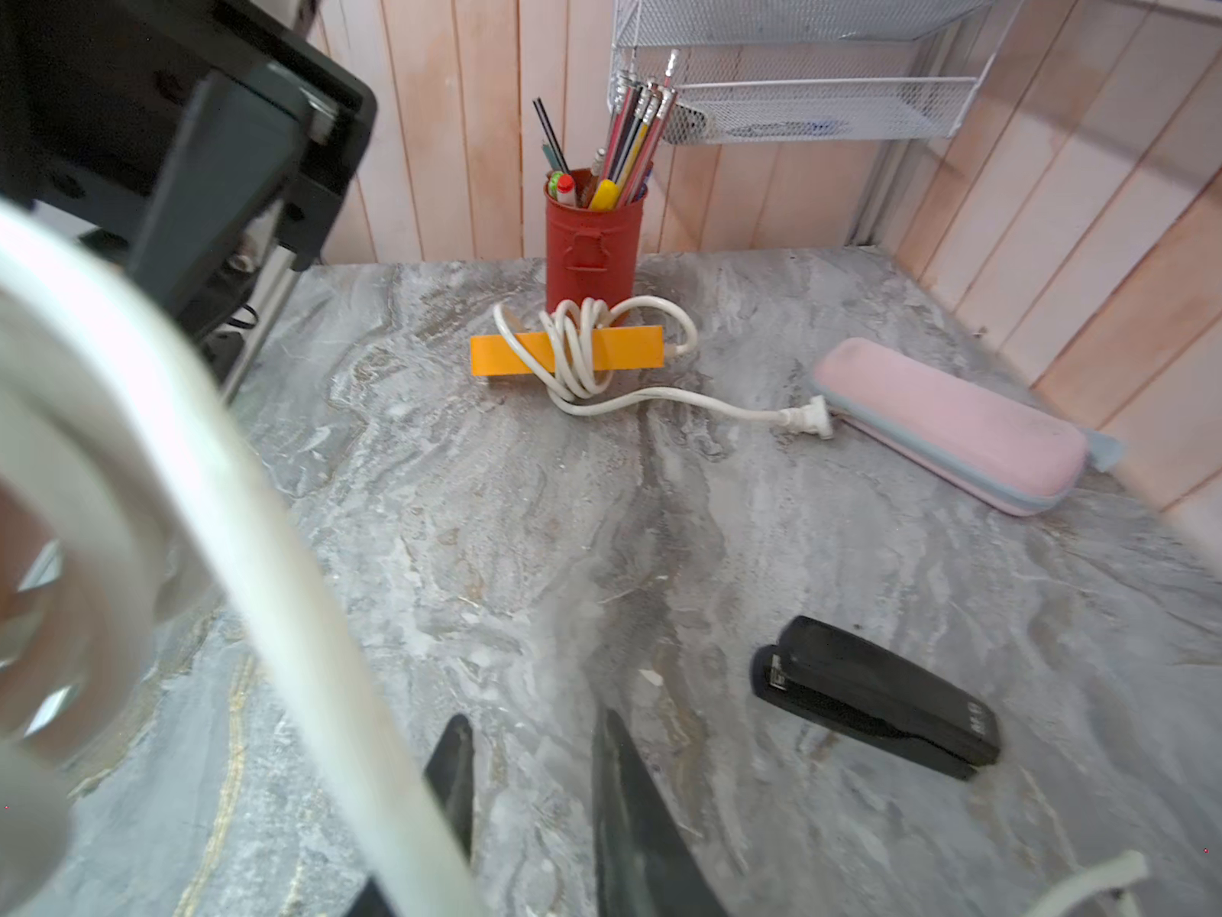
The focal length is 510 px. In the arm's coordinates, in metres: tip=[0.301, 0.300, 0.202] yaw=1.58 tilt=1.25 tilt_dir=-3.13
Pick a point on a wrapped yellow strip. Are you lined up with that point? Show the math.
Wrapped yellow strip: at (565, 352)
Where the gripper would land if lowered straight down: (544, 895)
Offset right in the picture ~ 0.016 m
Offset up in the picture ~ 0.306 m
Picture right, in the arm's axes = (cos(yaw), sin(yaw)) = (cos(1.58), sin(1.58)) = (-0.009, 1.000)
Picture up, in the arm's axes = (-sin(yaw), cos(yaw)) = (-1.000, -0.009)
Move = offset right * picture right + offset up * picture up = 0.016 * (-0.009, 1.000) + 0.306 * (-1.000, -0.009) = (-0.306, 0.013) m
New position = tip + move = (0.301, 0.300) + (-0.306, 0.013) = (-0.005, 0.313) m
Distance to move = sqrt((-0.306)**2 + 0.013**2) = 0.306 m
Lined up (within 0.02 m)? 0.306 >= 0.02, so no
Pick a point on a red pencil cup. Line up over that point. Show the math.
Red pencil cup: at (593, 246)
Where the gripper would land if lowered straight down: (544, 895)
Offset right in the picture ~ 0.043 m
Offset up in the picture ~ 0.415 m
Picture right, in the arm's axes = (cos(yaw), sin(yaw)) = (cos(1.58), sin(1.58)) = (-0.009, 1.000)
Picture up, in the arm's axes = (-sin(yaw), cos(yaw)) = (-1.000, -0.009)
Move = offset right * picture right + offset up * picture up = 0.043 * (-0.009, 1.000) + 0.415 * (-1.000, -0.009) = (-0.415, 0.039) m
New position = tip + move = (0.301, 0.300) + (-0.415, 0.039) = (-0.114, 0.339) m
Distance to move = sqrt((-0.415)**2 + 0.039**2) = 0.417 m
Lined up before moving (within 0.02 m)? 0.417 >= 0.02, so no
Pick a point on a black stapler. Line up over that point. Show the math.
Black stapler: at (874, 699)
Where the gripper would land if lowered straight down: (544, 895)
Offset right in the picture ~ 0.162 m
Offset up in the picture ~ 0.068 m
Picture right, in the arm's axes = (cos(yaw), sin(yaw)) = (cos(1.58), sin(1.58)) = (-0.009, 1.000)
Picture up, in the arm's axes = (-sin(yaw), cos(yaw)) = (-1.000, -0.009)
Move = offset right * picture right + offset up * picture up = 0.162 * (-0.009, 1.000) + 0.068 * (-1.000, -0.009) = (-0.069, 0.161) m
New position = tip + move = (0.301, 0.300) + (-0.069, 0.161) = (0.232, 0.461) m
Distance to move = sqrt((-0.069)**2 + 0.161**2) = 0.175 m
Lined up before moving (within 0.02 m)? 0.175 >= 0.02, so no
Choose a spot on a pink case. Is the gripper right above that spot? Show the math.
Pink case: at (944, 429)
Where the gripper would land if lowered straight down: (544, 895)
Offset right in the picture ~ 0.288 m
Offset up in the picture ~ 0.243 m
Picture right, in the arm's axes = (cos(yaw), sin(yaw)) = (cos(1.58), sin(1.58)) = (-0.009, 1.000)
Picture up, in the arm's axes = (-sin(yaw), cos(yaw)) = (-1.000, -0.009)
Move = offset right * picture right + offset up * picture up = 0.288 * (-0.009, 1.000) + 0.243 * (-1.000, -0.009) = (-0.246, 0.286) m
New position = tip + move = (0.301, 0.300) + (-0.246, 0.286) = (0.055, 0.586) m
Distance to move = sqrt((-0.246)**2 + 0.286**2) = 0.377 m
Lined up (within 0.02 m)? 0.377 >= 0.02, so no
